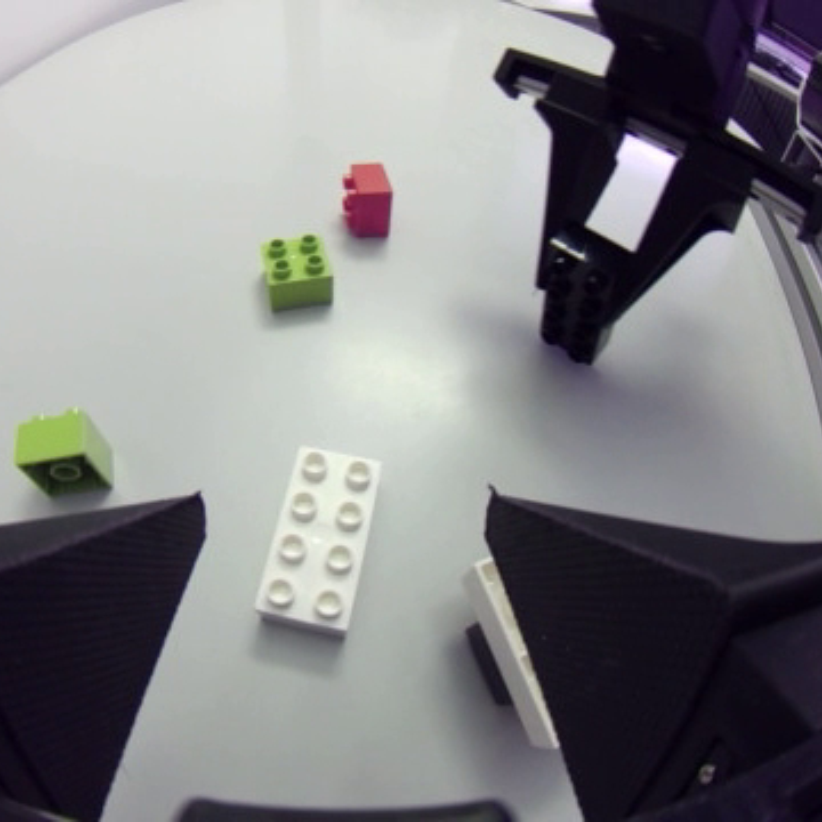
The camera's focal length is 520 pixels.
- the green four-stud brick at [300, 270] physical width: 3.1 centimetres
- further back: the white eight-stud brick at [318, 537] or the green four-stud brick at [300, 270]: the green four-stud brick
- estimated width of the white eight-stud brick at [318, 537]: 3.0 centimetres
- the red brick at [366, 199] z distance from camera: 26.9 centimetres
- the small green cube camera depth: 17.2 centimetres
